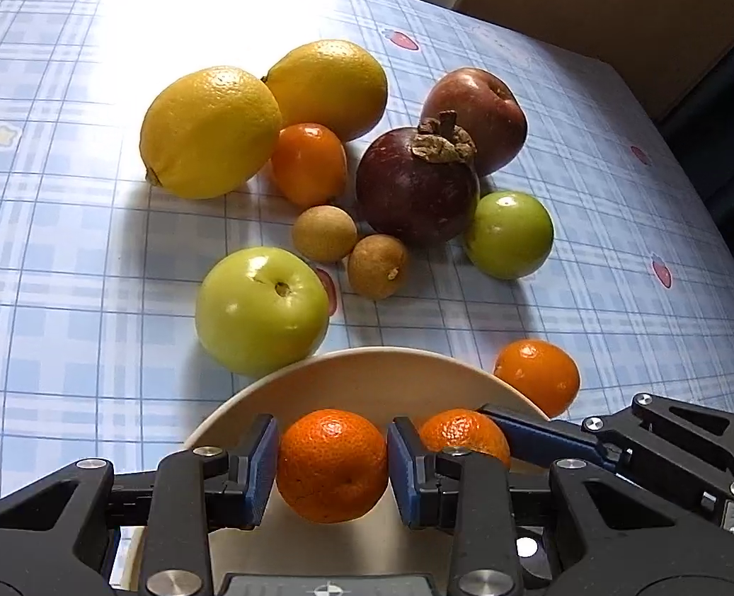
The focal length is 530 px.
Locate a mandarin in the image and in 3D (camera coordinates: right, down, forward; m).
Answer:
[332, 464], at (-0.008, 0.041, 0.126)

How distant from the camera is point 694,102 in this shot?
0.580m

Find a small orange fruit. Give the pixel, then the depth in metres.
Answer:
(309, 163), 0.224 metres

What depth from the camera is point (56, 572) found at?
0.178 feet

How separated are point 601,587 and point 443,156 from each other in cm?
19.1

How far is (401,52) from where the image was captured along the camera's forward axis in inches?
14.34

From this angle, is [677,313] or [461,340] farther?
[677,313]

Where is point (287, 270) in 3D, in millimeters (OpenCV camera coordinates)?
(-27, -9, 177)

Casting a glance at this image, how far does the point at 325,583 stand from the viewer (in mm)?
61

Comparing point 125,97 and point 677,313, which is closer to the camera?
point 125,97

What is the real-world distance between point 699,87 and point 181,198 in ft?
2.243

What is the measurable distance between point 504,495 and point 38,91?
270 millimetres

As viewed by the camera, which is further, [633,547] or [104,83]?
[104,83]

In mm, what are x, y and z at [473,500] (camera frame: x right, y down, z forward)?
(18, 34, 84)

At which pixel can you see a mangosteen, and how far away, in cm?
(419, 185), 22.0 cm

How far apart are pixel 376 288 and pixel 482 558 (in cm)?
16.3

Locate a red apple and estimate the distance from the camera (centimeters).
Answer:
(476, 121), 26.5 centimeters

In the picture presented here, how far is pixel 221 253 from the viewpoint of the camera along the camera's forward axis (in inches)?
8.51

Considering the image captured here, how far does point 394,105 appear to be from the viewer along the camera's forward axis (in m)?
0.321

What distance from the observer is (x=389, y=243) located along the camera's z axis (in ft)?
0.731

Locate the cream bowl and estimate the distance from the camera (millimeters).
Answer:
(376, 372), 182 millimeters

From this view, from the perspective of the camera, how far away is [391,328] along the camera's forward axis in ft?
0.766
